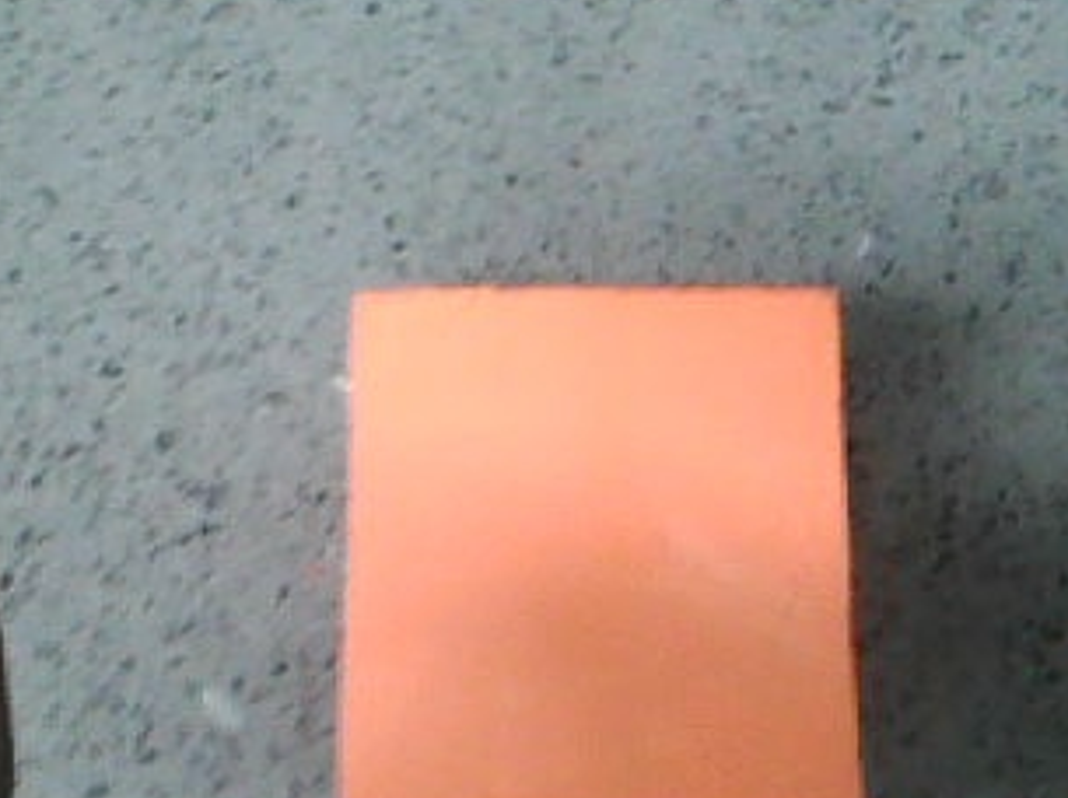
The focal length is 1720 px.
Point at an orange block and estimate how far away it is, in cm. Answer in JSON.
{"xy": [600, 614], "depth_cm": 19.7}
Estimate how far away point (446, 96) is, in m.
0.28
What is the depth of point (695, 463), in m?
0.20
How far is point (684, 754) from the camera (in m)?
0.19
